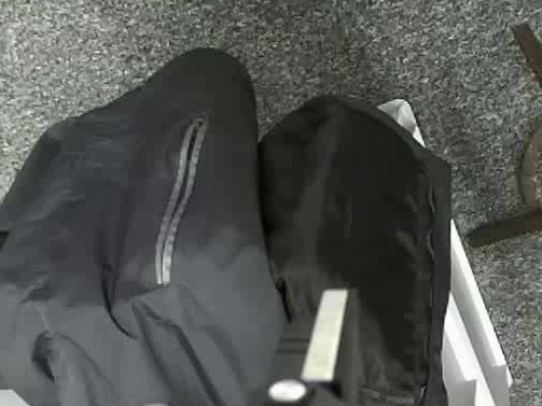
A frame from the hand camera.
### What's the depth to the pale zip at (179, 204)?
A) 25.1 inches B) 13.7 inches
A

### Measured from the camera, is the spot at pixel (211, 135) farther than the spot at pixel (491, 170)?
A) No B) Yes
A

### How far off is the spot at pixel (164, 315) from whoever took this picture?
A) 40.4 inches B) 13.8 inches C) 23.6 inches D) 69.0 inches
C

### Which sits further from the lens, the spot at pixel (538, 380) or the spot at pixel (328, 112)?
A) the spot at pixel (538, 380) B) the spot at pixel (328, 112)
A

